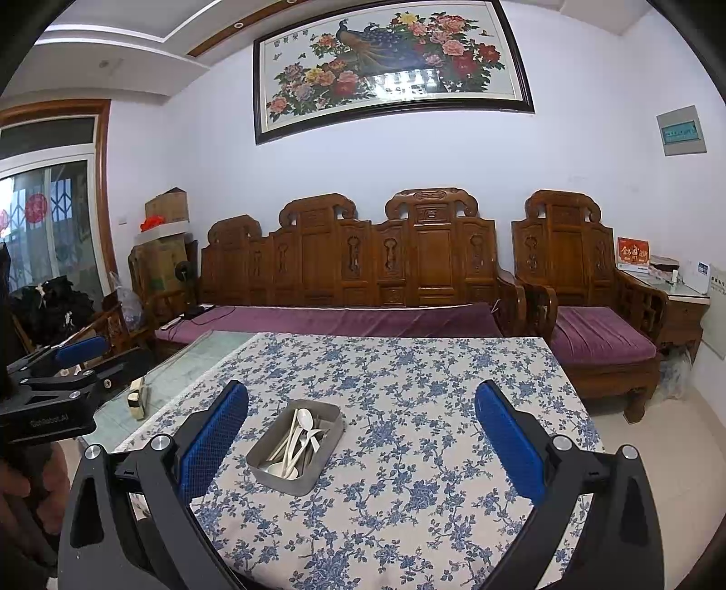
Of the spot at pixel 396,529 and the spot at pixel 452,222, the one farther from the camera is the spot at pixel 452,222.
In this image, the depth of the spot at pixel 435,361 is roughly 77.5 cm.
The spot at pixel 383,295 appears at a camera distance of 159.3 cm.
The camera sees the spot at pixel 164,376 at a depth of 79.7 cm.
